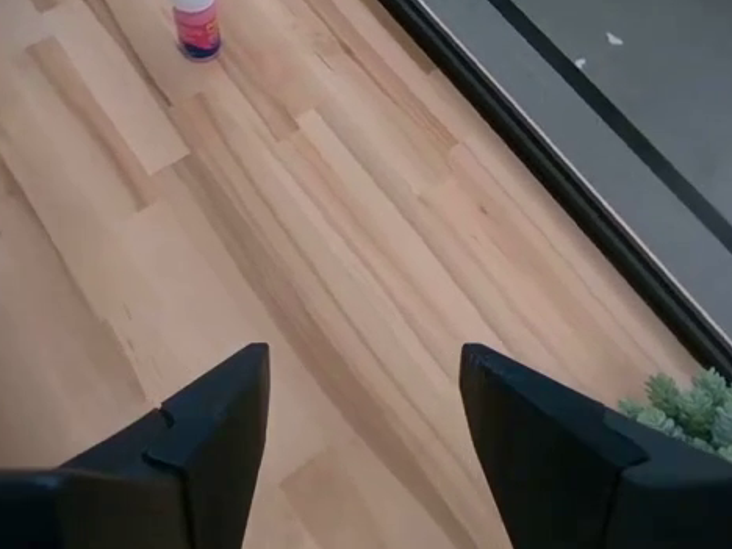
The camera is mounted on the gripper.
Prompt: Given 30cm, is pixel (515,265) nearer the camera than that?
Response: no

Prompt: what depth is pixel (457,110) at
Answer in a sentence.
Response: I'd estimate 49.9cm.

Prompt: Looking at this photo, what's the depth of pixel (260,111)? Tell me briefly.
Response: 46.2cm or so.

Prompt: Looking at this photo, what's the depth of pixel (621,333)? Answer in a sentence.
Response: I'd say 45.2cm.

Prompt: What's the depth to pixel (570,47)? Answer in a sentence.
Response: I'd say 160.5cm.

